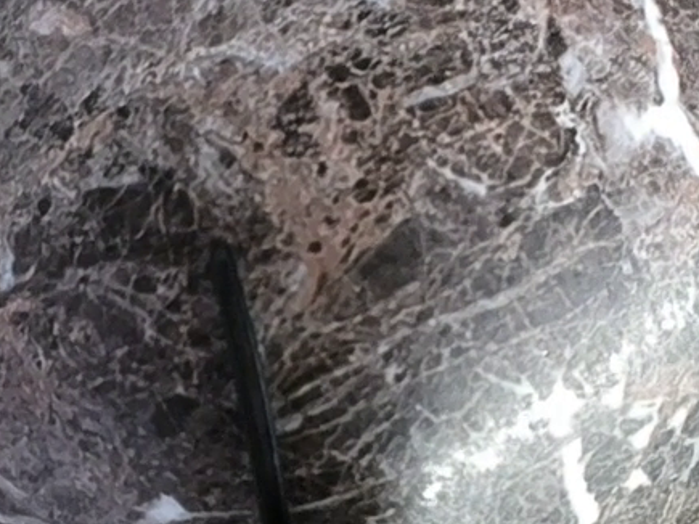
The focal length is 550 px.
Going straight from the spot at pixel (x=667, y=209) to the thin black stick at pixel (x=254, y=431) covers 0.09 m.
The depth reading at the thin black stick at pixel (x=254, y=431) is 0.09 m.
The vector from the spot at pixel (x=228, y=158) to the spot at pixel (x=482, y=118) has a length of 0.04 m.
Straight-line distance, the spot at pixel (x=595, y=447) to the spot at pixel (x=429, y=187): 0.06 m.
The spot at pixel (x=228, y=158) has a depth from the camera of 0.09 m.
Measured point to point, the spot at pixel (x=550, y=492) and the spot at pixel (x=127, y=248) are 0.09 m apart.
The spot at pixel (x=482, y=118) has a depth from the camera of 0.09 m.
